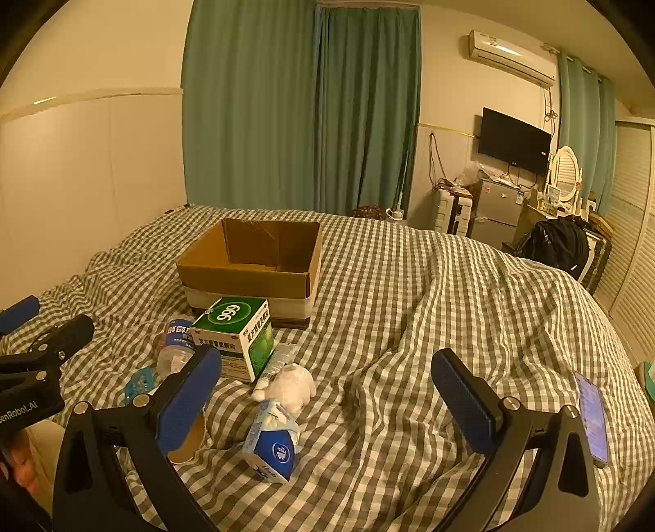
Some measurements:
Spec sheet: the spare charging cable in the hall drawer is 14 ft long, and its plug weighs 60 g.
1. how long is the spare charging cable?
14 ft
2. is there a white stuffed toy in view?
Yes, there's a small white stuffed toy lying on the bed.
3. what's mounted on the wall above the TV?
an air conditioner
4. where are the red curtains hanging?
The curtains are green, not red, and they hang at the back of the room and by the far right corner.
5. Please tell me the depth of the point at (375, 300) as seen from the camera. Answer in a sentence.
The depth is 0.453 meters.
